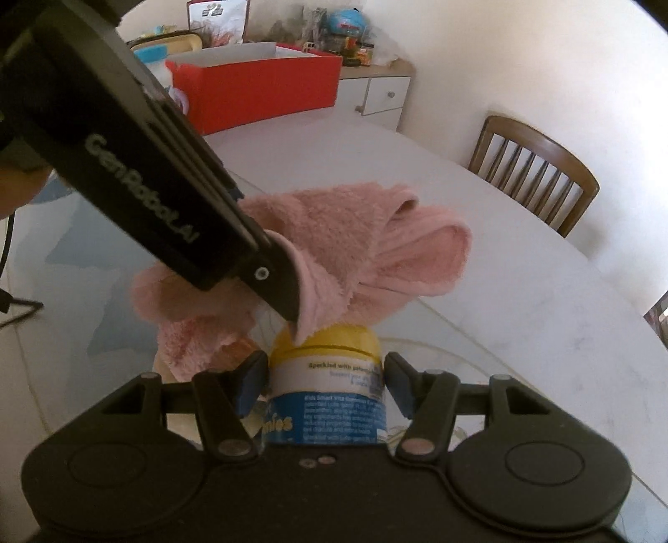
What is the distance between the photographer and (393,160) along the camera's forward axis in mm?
414

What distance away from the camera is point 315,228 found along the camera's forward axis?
0.125 meters

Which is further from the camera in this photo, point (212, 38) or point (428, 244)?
point (212, 38)

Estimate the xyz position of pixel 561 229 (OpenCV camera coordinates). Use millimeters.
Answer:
(808, -194, 838)

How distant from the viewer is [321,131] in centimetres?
44.7

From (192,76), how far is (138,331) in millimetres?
357

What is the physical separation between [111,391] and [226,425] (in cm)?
16.3

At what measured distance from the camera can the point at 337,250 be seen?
125 mm

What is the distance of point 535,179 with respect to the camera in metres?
0.855

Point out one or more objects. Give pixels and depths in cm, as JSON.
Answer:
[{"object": "upright white-and-blue plastic supplement bottle", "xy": [330, 393], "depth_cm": 11.2}]

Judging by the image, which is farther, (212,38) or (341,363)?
(212,38)

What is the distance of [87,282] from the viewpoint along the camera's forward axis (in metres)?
0.212

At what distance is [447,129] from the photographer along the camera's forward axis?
38.79 inches

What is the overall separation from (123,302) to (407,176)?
1.186 feet

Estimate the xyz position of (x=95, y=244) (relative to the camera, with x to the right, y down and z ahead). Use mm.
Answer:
(-226, -41, 240)

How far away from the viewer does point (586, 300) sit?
0.297m

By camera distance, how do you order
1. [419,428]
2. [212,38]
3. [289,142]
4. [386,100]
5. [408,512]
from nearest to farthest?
[408,512], [419,428], [289,142], [212,38], [386,100]

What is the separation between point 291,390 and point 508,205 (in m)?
0.432
